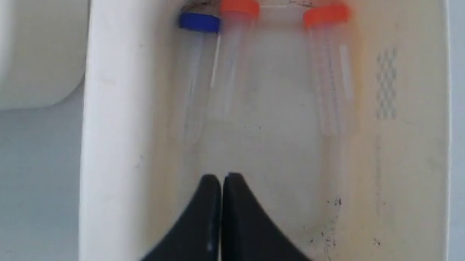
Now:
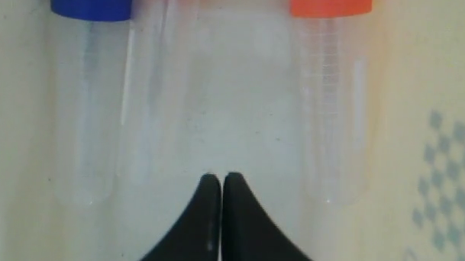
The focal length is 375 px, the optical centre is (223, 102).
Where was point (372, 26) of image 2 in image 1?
[350, 32]
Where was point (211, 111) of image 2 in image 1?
[261, 87]
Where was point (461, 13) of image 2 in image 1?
[377, 1]
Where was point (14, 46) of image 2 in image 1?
[164, 41]
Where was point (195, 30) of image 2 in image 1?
[252, 41]
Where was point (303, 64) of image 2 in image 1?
[314, 57]
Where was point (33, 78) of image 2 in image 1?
[167, 63]
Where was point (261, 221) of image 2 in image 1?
on the gripper
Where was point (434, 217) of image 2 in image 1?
[384, 106]
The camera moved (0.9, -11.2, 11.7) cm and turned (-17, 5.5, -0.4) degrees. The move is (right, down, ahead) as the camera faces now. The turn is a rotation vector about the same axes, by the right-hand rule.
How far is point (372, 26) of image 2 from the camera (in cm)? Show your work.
In image 1: (350, 32)
Lens distortion: small
With the camera's turn undone = (350, 32) rotated by (17, -5.5, 0.4) degrees = (323, -89)
Parallax in y = -89 − 26 = -115 px
Pixels from centre = -89 − 102 = -191 px
Depth = (focal length × move down − pixels from centre × move ahead) / parallax = (375 × (-11.2) − (-191) × 11.7) / (-115) = (-4200 − (-2234.7)) / (-115) = -1965.3 / (-115) = 17.1 cm
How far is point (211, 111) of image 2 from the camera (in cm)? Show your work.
In image 1: (261, 87)
Lens distortion: small
With the camera's turn undone = (261, 87) rotated by (17, -5.5, 0.4) degrees = (226, -29)
Parallax in y = -29 − 111 = -140 px
Pixels from centre = -29 − 102 = -131 px
Depth = (focal length × move down − pixels from centre × move ahead) / parallax = (375 × (-11.2) − (-131) × 11.7) / (-140) = (-4200 − (-1532.7)) / (-140) = -2667.3 / (-140) = 19.1 cm
